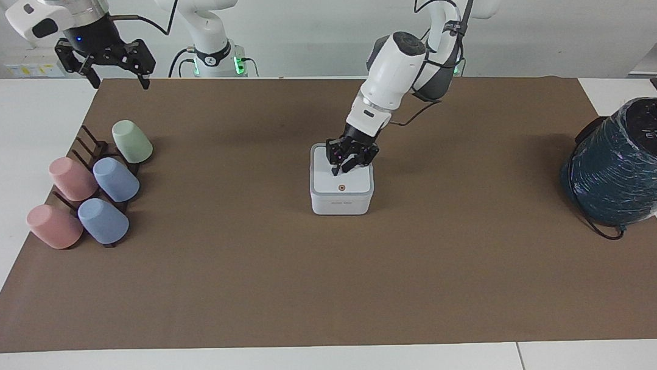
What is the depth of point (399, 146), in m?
1.085
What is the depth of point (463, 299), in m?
0.838
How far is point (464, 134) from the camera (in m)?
1.107
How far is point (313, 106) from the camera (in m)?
1.171
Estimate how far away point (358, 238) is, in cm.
91.8
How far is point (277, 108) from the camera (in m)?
1.162
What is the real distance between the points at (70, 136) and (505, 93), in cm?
132.6
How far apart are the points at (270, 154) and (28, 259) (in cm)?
61.0
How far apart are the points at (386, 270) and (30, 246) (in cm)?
83.8
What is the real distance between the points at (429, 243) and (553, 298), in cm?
29.3
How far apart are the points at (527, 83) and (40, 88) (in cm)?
157.3
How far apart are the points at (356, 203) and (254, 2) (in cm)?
121.1
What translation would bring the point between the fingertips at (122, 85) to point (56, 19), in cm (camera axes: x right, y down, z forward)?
1.2, -6.0, -18.8
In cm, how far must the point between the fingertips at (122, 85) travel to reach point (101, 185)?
30.8
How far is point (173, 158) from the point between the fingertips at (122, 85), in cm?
35.9
